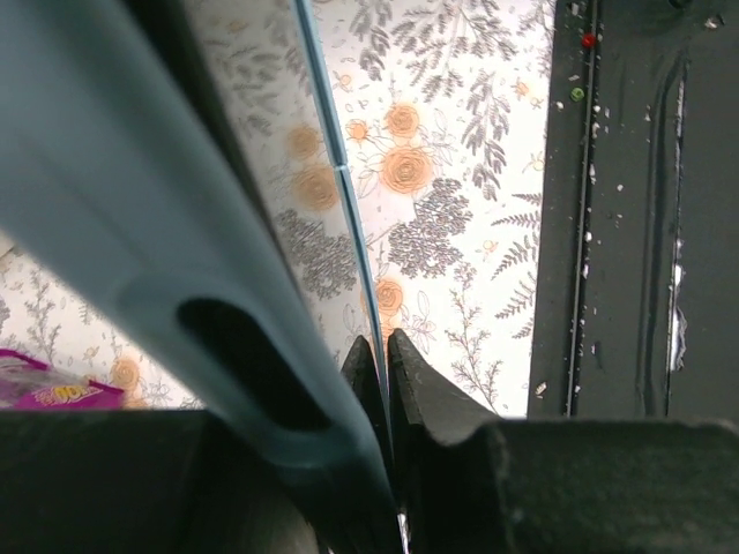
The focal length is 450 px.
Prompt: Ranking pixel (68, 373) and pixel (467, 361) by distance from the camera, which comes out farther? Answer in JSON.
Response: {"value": "pixel (68, 373)"}

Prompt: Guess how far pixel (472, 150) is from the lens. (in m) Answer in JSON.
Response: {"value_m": 0.359}

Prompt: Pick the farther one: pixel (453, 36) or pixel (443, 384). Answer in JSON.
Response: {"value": "pixel (453, 36)"}

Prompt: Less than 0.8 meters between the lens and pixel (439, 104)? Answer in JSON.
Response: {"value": true}

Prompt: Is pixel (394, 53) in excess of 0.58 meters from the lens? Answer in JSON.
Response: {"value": false}

